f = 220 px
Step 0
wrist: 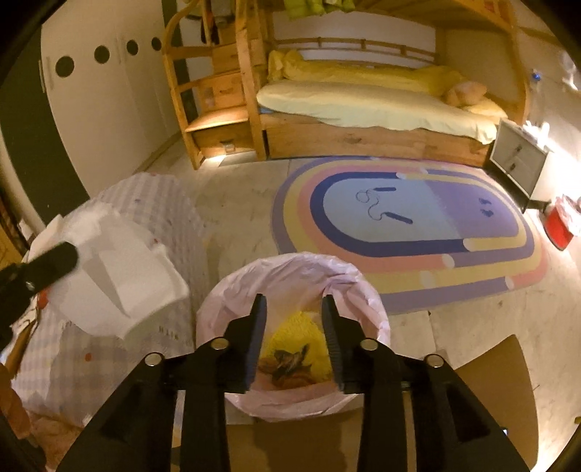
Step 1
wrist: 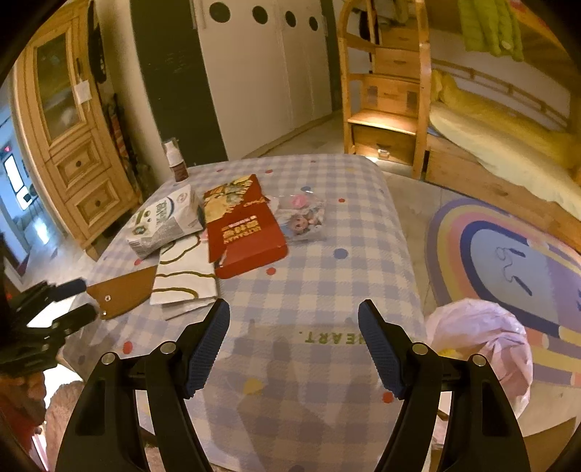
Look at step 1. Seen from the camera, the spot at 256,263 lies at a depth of 22 centimetres.
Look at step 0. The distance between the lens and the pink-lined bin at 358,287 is 33 centimetres.
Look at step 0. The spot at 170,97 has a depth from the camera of 161 centimetres.
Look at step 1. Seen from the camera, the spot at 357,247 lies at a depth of 22 centimetres.
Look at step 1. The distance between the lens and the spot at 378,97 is 117 centimetres.
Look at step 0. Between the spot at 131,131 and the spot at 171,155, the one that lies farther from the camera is the spot at 171,155.
